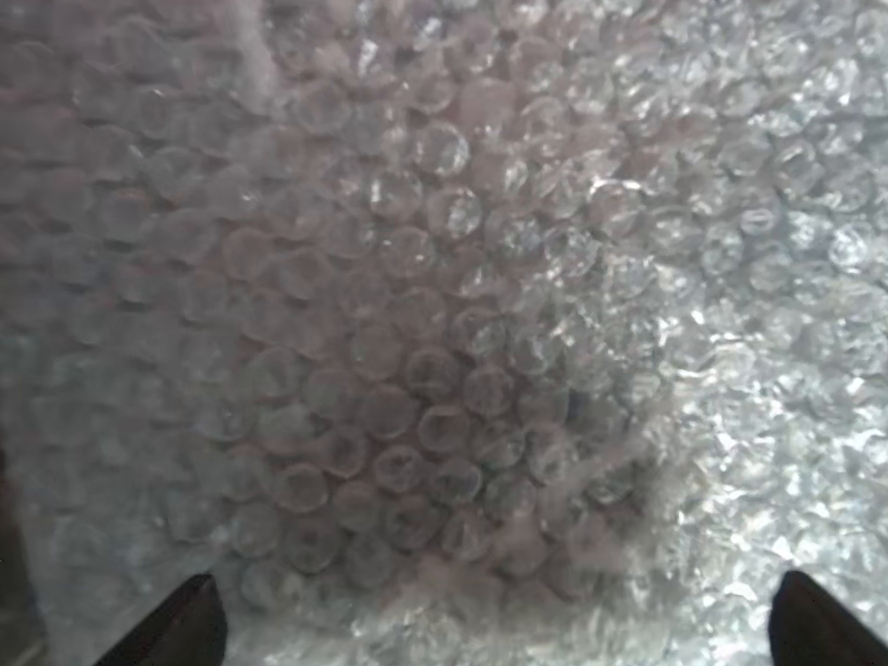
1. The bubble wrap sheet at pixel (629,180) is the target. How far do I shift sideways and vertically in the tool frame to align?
right 2.6cm, up 5.0cm
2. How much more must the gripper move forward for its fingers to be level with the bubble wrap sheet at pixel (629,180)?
about 4.7cm
